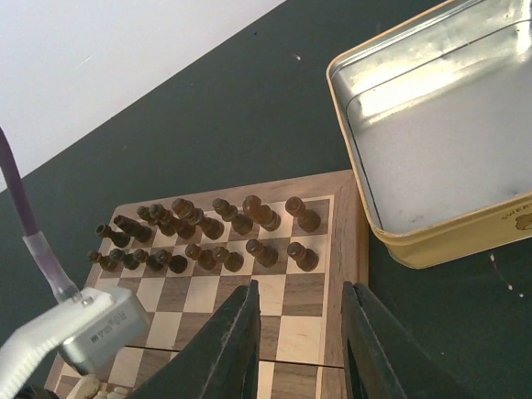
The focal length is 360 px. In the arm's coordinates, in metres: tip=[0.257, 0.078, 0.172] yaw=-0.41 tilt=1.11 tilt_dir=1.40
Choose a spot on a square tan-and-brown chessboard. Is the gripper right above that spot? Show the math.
Square tan-and-brown chessboard: at (300, 366)
Going straight down, the gripper lands at: (416, 373)
Offset right in the image ≈ -0.067 m
Offset up in the image ≈ 0.006 m
Image right, in the arm's axes = (cos(yaw), sin(yaw)) = (cos(-0.41), sin(-0.41)) = (0.917, -0.399)
Image up, in the arm's axes = (-sin(yaw), cos(yaw)) = (0.399, 0.917)
Move = offset right · image right + offset up · image up = -0.067 · (0.917, -0.399) + 0.006 · (0.399, 0.917) = (-0.059, 0.032) m
Target = tip + move = (0.257, 0.078) + (-0.059, 0.032) = (0.198, 0.110) m
Length of the move = √((-0.059)² + 0.032²) = 0.067 m
Lined up (within 0.02 m)? 0.067 ≥ 0.02, so no
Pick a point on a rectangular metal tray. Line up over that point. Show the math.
Rectangular metal tray: at (461, 105)
Going straight down, the gripper lands at: (416, 373)
Offset right in the image ≈ 0.074 m
Offset up in the image ≈ 0.198 m
Image right, in the arm's axes = (cos(yaw), sin(yaw)) = (cos(-0.41), sin(-0.41)) = (0.917, -0.399)
Image up, in the arm's axes = (-sin(yaw), cos(yaw)) = (0.399, 0.917)
Move = offset right · image right + offset up · image up = 0.074 · (0.917, -0.399) + 0.198 · (0.399, 0.917) = (0.147, 0.152) m
Target = tip + move = (0.257, 0.078) + (0.147, 0.152) = (0.404, 0.230) m
Length of the move = √(0.147² + 0.152²) = 0.211 m
Lined up already (within 0.02 m)? 0.211 ≥ 0.02, so no
